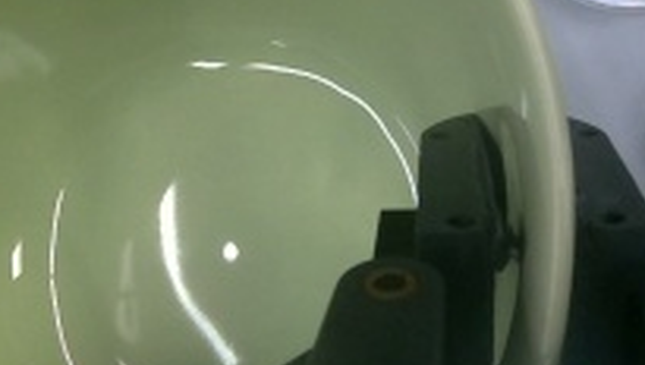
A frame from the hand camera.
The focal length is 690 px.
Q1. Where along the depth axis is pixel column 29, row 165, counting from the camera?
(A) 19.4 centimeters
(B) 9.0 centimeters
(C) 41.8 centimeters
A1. (A)

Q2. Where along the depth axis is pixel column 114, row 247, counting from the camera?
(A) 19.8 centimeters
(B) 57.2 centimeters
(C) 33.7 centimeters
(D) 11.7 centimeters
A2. (A)

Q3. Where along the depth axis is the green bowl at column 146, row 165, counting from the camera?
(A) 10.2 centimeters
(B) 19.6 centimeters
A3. (B)

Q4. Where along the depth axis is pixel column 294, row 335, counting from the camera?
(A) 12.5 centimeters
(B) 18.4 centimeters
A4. (B)

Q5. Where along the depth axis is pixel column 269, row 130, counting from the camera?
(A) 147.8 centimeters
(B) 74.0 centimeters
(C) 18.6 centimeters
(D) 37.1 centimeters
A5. (C)

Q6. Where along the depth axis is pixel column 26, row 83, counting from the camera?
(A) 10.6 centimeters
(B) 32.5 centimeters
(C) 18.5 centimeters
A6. (C)

